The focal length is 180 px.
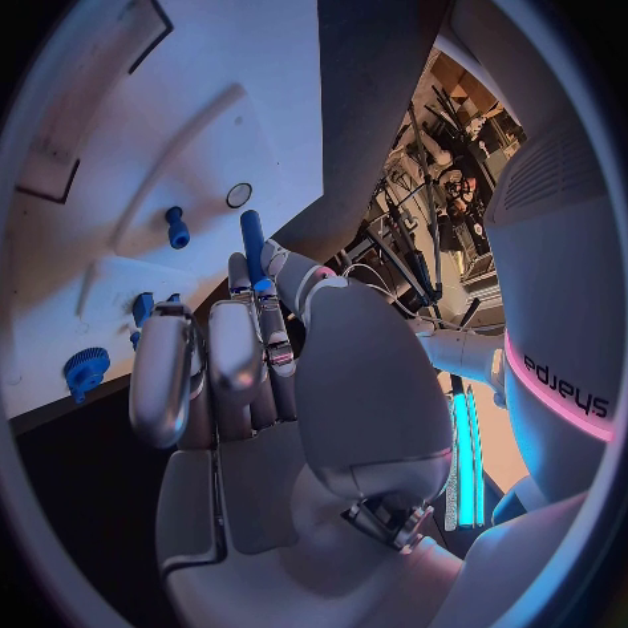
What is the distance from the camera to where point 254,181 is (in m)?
0.12

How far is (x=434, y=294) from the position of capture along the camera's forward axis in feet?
2.04

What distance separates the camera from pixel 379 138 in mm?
178

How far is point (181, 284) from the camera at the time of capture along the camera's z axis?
16.0 centimetres

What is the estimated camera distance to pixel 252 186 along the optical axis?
4.97 inches

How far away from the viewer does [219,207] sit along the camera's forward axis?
0.12 meters

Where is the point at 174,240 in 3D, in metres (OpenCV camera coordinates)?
(-0.083, -0.035, 0.085)

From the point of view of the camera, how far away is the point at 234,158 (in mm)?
94

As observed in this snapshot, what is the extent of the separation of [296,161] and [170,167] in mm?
106

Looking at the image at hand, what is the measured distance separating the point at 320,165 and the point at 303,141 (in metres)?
0.05

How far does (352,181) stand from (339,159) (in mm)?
72

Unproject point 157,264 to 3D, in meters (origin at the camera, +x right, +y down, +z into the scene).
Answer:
(-0.128, -0.033, 0.112)

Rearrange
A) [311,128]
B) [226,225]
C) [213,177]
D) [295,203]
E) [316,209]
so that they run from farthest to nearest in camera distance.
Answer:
[316,209] > [295,203] > [226,225] > [311,128] > [213,177]

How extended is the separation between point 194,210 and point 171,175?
0.03 m

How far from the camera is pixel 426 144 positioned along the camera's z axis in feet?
5.00

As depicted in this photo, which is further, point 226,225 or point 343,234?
point 343,234

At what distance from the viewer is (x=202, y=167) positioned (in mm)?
82

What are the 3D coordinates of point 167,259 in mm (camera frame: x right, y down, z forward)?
(-121, -37, 118)

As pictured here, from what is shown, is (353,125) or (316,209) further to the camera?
(316,209)

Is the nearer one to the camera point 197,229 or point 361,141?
point 197,229

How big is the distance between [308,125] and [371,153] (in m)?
0.13

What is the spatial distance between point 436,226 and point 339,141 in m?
0.61

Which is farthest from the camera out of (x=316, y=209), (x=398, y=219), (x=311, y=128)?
(x=398, y=219)
